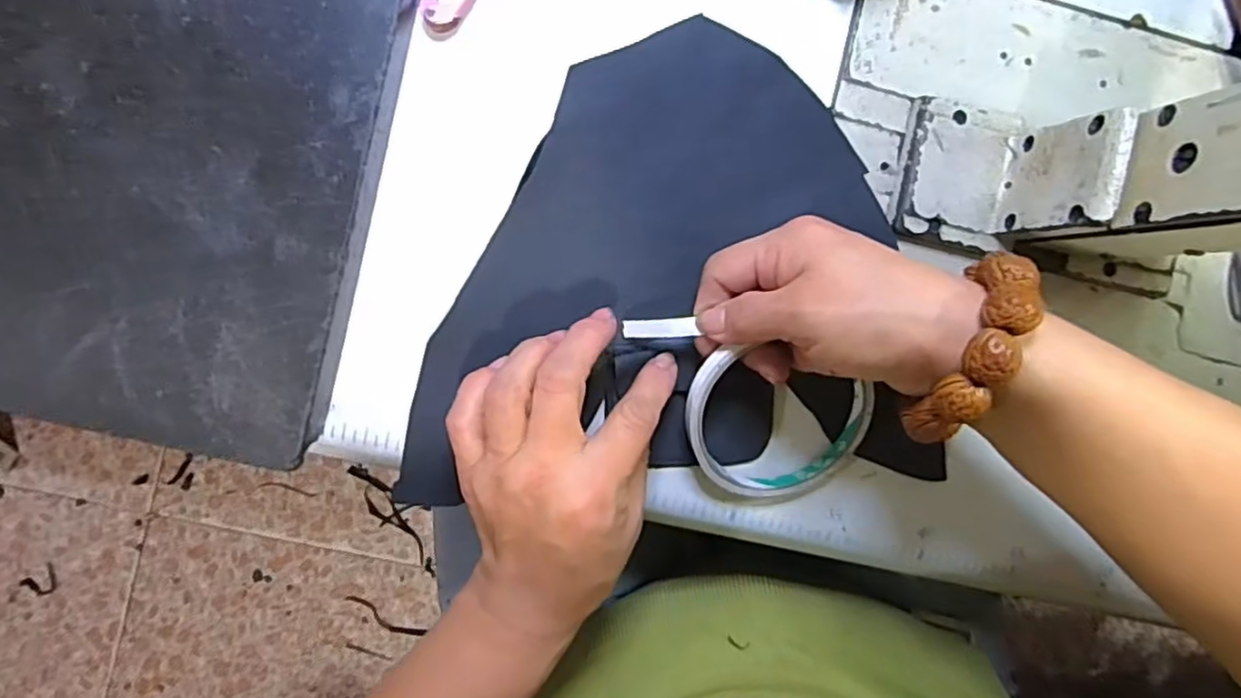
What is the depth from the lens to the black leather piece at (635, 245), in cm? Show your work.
Opposite edges: (400, 458), (945, 458)
Physical size parallel to the image plane ≈ 25.2 cm
Apparent size = 945 − 400 = 545 px
Focal length ≈ 680 px
Distance = focal length × physical size ÷ apparent size = 680 × 25.2 ÷ 545 = 31.4 cm
